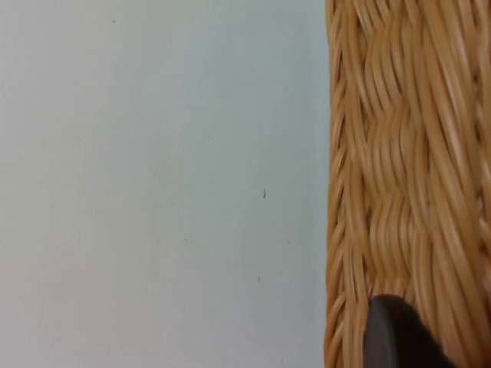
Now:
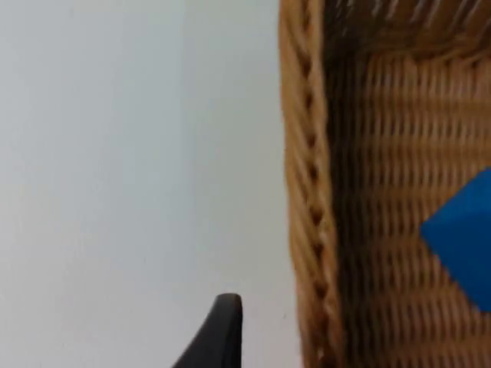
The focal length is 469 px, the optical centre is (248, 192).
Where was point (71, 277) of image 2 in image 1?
out of view
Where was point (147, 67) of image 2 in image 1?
out of view
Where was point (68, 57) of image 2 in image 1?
out of view
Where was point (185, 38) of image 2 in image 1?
out of view
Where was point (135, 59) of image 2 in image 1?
out of view
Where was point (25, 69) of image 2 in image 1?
out of view
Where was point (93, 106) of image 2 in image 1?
out of view
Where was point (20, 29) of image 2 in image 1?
out of view
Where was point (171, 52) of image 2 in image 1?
out of view
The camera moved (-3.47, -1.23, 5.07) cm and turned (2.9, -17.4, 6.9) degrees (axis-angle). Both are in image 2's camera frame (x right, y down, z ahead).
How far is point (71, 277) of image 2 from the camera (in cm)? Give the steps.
Same point in image 1: out of view, so can't triangulate
Estimated depth ≈ 21.1 cm
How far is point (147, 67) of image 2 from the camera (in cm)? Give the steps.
Same point in image 1: out of view, so can't triangulate
Estimated depth ≈ 23.9 cm
